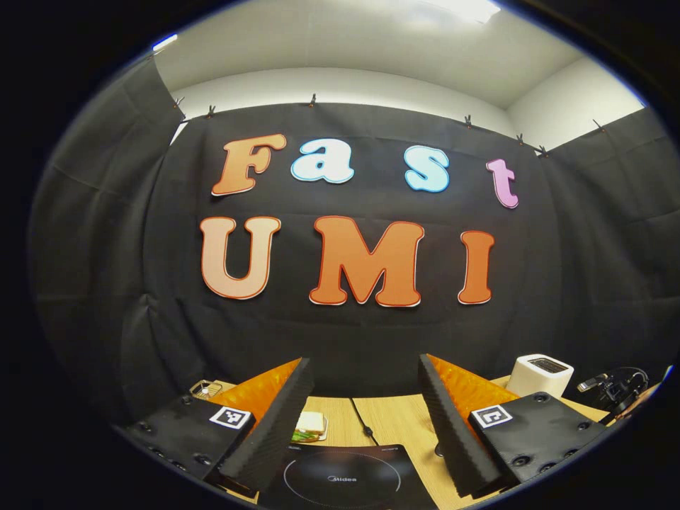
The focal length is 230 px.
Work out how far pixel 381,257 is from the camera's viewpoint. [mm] Pixel 381,257 sits about 655 mm away.
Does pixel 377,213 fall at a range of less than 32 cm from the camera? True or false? False
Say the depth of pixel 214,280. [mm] Close to 655 mm.
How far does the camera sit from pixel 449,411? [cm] Estimated at 6.5 cm.
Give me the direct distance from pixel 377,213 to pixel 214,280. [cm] I get 58.7 cm.
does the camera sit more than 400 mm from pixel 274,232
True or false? True
